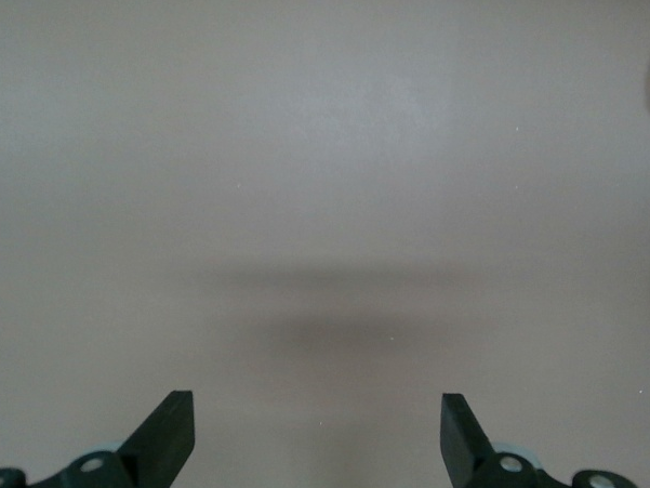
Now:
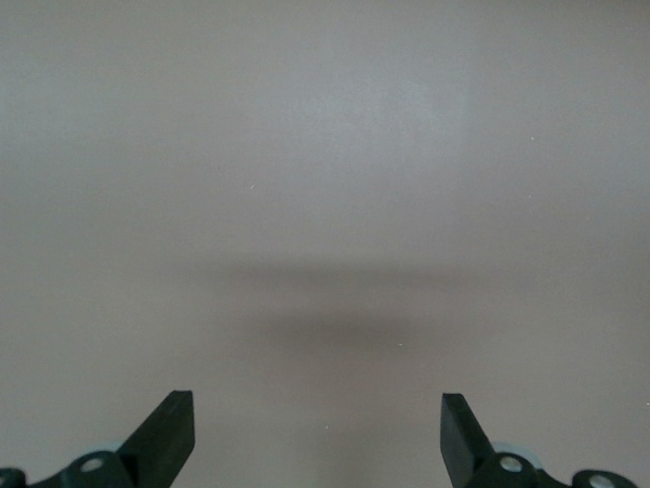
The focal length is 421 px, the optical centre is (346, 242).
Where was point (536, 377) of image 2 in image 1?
[530, 368]
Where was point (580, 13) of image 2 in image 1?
[561, 2]
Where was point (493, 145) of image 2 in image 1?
[479, 137]
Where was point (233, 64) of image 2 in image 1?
[216, 63]
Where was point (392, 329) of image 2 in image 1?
[383, 324]
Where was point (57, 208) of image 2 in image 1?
[45, 212]
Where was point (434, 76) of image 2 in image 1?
[417, 69]
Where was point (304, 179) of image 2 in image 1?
[291, 175]
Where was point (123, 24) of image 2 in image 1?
[106, 26]
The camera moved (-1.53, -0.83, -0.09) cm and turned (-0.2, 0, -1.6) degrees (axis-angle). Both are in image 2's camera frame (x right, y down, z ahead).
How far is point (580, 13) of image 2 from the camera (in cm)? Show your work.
Match in image 1: (561, 2)
Lens distortion: small
Corrected for the turn = (561, 2) rotated by (0.2, 0, 1.6) degrees = (568, 6)
Shift in x = 568 − 580 = -12 px
Pixels from centre = 568 − 346 = 222 px
Depth = (focal length × move right − pixels from centre × move ahead) / shift = (421 × (-1.53) − 222 × (-0.09)) / (-12) = (-644.13 − (-19.98)) / (-12) = -624.15 / (-12) = 52.0 cm
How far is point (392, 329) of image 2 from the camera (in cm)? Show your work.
Match in image 1: (383, 324)
Lens distortion: small
Corrected for the turn = (383, 324) rotated by (0.2, 0, 1.6) degrees = (381, 323)
Shift in x = 381 − 392 = -11 px
Pixels from centre = 381 − 346 = 35 px
Depth = (focal length × move right − pixels from centre × move ahead) / shift = (421 × (-1.53) − 35 × (-0.09)) / (-11) = (-644.13 − (-3.15)) / (-11) = -640.98 / (-11) = 58.3 cm
